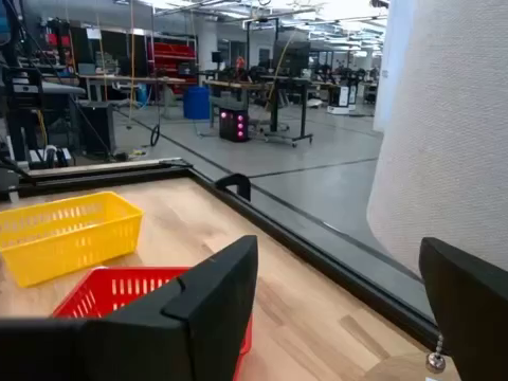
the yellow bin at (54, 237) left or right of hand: left
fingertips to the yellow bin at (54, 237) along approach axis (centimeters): 23.8
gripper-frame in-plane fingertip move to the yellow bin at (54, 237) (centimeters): 28.8 left, then 12.4 down
